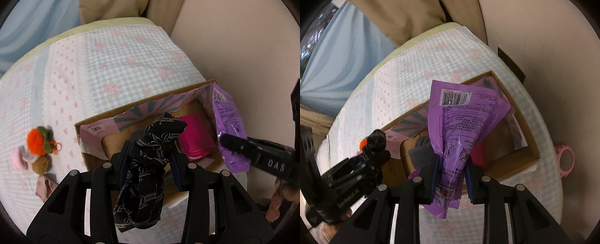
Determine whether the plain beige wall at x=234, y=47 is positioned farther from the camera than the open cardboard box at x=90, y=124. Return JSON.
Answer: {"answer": true}
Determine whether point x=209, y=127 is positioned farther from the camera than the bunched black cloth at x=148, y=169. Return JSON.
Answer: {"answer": true}
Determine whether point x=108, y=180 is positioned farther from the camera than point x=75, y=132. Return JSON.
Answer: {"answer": false}
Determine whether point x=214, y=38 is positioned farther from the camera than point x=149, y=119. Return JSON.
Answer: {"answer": true}
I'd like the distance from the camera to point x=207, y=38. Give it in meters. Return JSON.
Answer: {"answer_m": 0.390}
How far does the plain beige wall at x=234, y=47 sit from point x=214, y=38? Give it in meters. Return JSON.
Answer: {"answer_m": 0.108}
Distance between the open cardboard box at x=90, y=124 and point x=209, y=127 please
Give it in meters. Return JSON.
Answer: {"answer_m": 0.279}
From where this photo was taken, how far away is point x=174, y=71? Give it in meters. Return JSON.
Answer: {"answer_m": 0.369}
